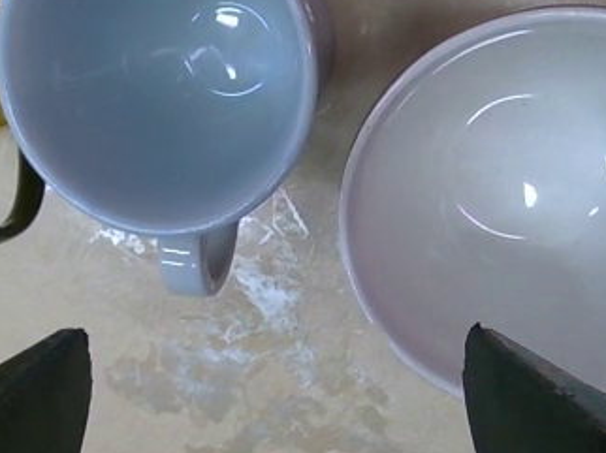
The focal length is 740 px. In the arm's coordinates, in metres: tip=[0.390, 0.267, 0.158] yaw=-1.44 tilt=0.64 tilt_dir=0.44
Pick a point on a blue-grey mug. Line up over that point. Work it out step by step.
Blue-grey mug: pixel (164, 47)
Spot straight below the gripper: (362, 204)
Error right in the picture ≈ -0.064 m
Error up in the picture ≈ 0.058 m
Picture right, in the arm's axes = (cos(yaw), sin(yaw)) = (cos(-1.44), sin(-1.44)) = (0.130, -0.991)
Picture up, in the arm's axes = (-sin(yaw), cos(yaw)) = (0.991, 0.130)
Move = error right · picture right + error up · picture up = -0.064 · (0.130, -0.991) + 0.058 · (0.991, 0.130) = (0.049, 0.071) m
Target = tip + move = (0.390, 0.267) + (0.049, 0.071) = (0.439, 0.338) m
Distance to move = √(0.049² + 0.071²) = 0.086 m
Lined up before the move (within 0.02 m)? 0.086 ≥ 0.02, so no
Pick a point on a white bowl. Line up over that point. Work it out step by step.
White bowl: pixel (565, 183)
Spot straight below the gripper: (362, 204)
Error right in the picture ≈ 0.071 m
Error up in the picture ≈ 0.013 m
Picture right, in the arm's axes = (cos(yaw), sin(yaw)) = (cos(-1.44), sin(-1.44)) = (0.130, -0.991)
Picture up, in the arm's axes = (-sin(yaw), cos(yaw)) = (0.991, 0.130)
Move = error right · picture right + error up · picture up = 0.071 · (0.130, -0.991) + 0.013 · (0.991, 0.130) = (0.022, -0.069) m
Target = tip + move = (0.390, 0.267) + (0.022, -0.069) = (0.412, 0.198) m
Distance to move = √(0.022² + (-0.069)²) = 0.072 m
Lined up before the move (within 0.02 m)? 0.072 ≥ 0.02, so no
